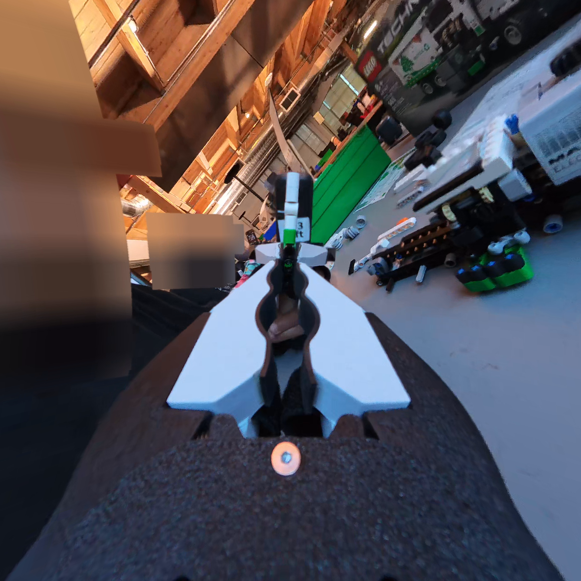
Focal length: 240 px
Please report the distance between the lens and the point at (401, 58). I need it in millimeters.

Around 426 mm.

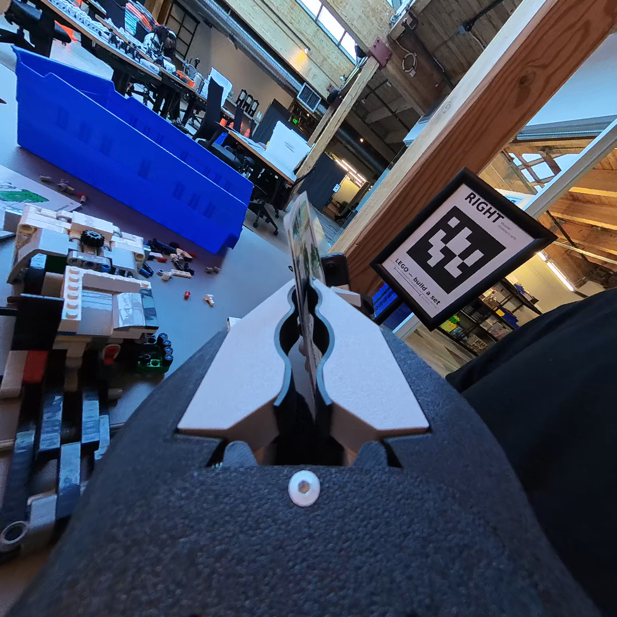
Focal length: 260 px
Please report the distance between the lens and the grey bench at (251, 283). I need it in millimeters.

Around 439 mm.

